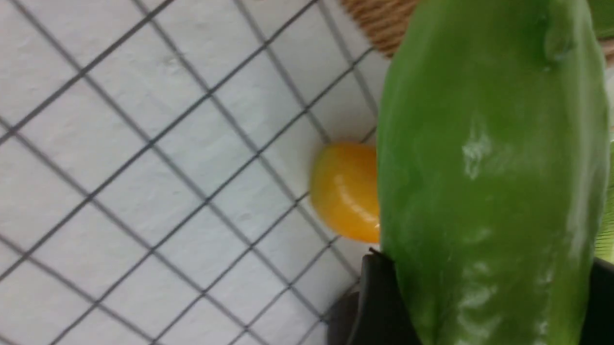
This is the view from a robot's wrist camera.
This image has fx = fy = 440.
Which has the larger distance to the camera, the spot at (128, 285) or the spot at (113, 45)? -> the spot at (128, 285)
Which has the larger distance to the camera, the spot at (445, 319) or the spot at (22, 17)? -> the spot at (22, 17)
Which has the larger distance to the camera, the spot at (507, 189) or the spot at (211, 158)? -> the spot at (211, 158)
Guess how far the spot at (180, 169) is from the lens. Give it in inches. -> around 9.7 inches
